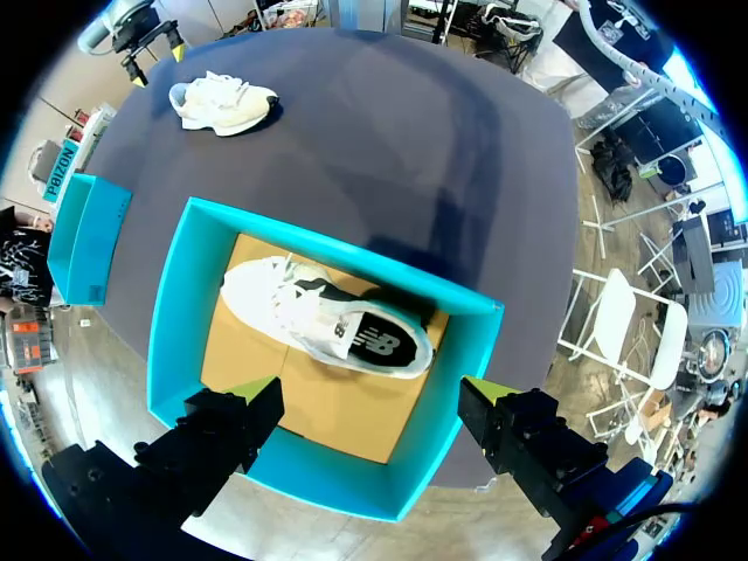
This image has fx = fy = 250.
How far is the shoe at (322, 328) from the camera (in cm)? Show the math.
Actual size: about 8.0 cm
Opposite edges: (310, 354), (342, 290)
Size in the image = sqrt((342 - 310)^2 + (354 - 290)^2) = 72 px
Depth = focal length * actual size / size in the image = 250 * 8.0 / 72 = 27.8 cm
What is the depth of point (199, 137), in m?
0.373
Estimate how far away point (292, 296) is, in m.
0.273
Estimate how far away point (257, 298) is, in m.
0.276
